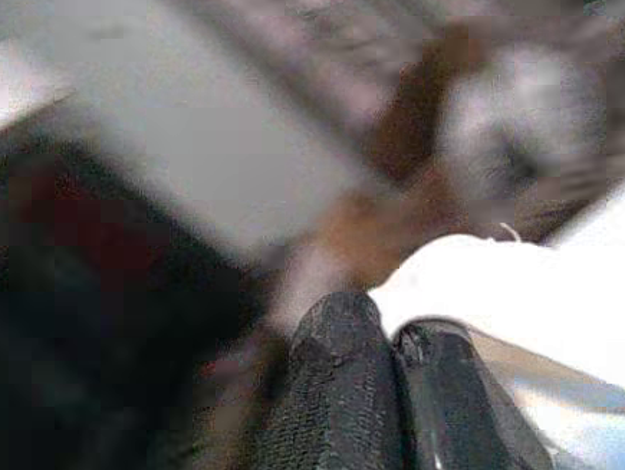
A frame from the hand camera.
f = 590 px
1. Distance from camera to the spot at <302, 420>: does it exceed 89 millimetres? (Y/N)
N.
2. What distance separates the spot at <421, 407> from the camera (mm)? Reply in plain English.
Along the camera's viewing axis, the spot at <421, 407> is 67 millimetres out.
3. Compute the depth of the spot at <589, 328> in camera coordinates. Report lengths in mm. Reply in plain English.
The spot at <589, 328> sits 80 millimetres from the camera.
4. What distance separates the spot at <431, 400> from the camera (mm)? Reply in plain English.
Looking through the camera, the spot at <431, 400> is about 67 millimetres away.
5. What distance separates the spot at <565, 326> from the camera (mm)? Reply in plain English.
The range from the camera to the spot at <565, 326> is 81 millimetres.
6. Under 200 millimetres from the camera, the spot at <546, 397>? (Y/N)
Y.
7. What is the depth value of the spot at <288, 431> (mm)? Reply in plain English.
From where the picture was taken, the spot at <288, 431> is about 64 millimetres away.
